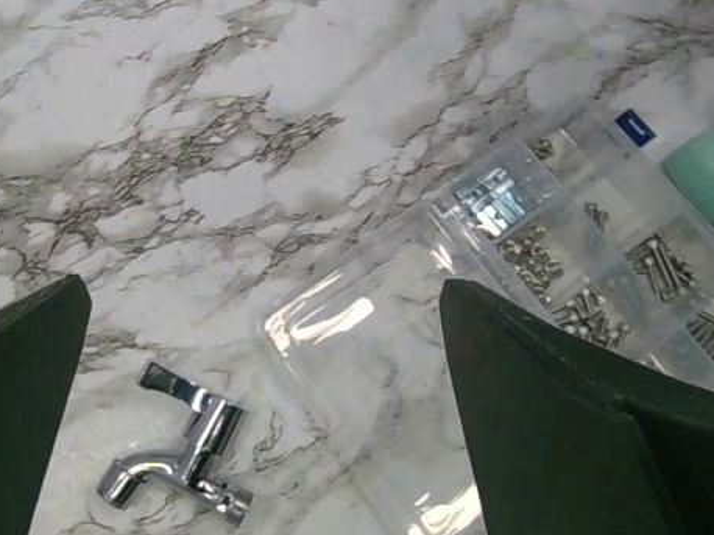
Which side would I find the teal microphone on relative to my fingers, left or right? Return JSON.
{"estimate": "right"}
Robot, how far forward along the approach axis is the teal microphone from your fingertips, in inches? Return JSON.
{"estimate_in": 8.0}
